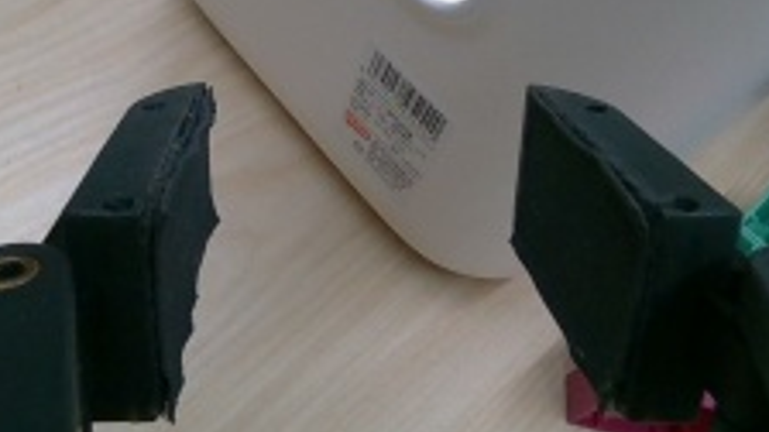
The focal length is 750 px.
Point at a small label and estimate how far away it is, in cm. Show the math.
Location: (393, 118)
Edges: (355, 89), (425, 159)
Size in the image = √((425 − 355)² + (159 − 89)²) = 99 px
True size ≈ 2.5 cm
Distance = focal length × true size ÷ size in the image = 750 × 2.5 ÷ 99 = 18.9 cm
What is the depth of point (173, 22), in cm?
25.4
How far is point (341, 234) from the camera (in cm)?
21.6
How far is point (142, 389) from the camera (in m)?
0.08
